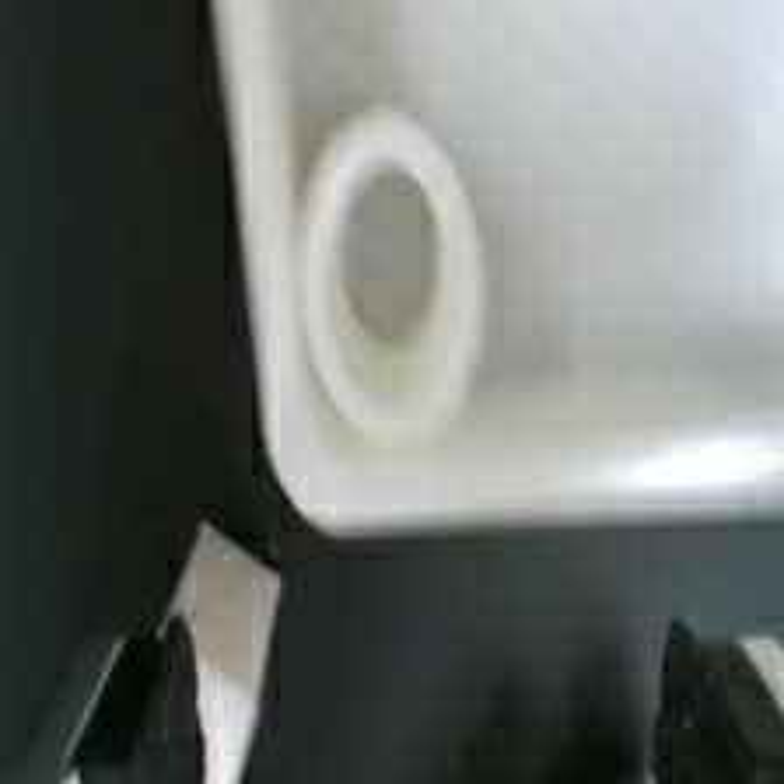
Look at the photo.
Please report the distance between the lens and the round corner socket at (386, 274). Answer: 13.2 cm
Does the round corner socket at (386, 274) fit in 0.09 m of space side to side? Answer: yes
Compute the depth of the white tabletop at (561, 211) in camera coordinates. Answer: 13.2 cm
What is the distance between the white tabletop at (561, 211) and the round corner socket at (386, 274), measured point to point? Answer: 4.2 cm
